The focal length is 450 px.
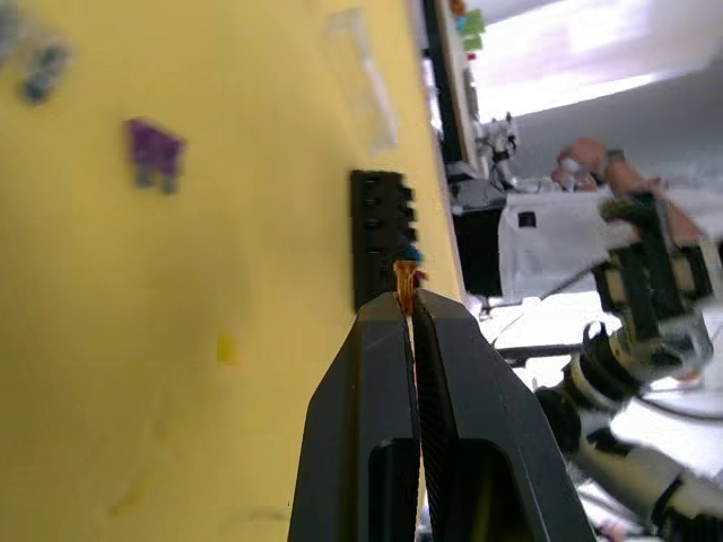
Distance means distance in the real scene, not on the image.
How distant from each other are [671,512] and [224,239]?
39.8cm

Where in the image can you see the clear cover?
(362, 78)

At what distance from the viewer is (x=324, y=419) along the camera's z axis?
0.064 meters

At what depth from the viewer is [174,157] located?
0.139m

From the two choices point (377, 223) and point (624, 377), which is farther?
point (624, 377)

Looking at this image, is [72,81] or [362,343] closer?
[362,343]

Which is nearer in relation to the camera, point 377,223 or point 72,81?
point 72,81

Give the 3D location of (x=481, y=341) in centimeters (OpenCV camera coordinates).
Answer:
(2.0, 1.3, 7.4)

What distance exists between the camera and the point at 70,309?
0.098 m

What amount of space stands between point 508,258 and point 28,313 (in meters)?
1.090

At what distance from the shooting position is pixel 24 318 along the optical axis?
0.089 m

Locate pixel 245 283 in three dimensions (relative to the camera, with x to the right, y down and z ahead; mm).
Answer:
(-42, 8, 163)

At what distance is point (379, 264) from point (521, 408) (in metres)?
0.205

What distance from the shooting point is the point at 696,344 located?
0.323m

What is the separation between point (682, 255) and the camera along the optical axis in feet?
0.861

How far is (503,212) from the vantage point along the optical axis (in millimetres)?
1118

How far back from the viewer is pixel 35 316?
0.091 m

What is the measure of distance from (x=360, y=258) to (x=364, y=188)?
48mm
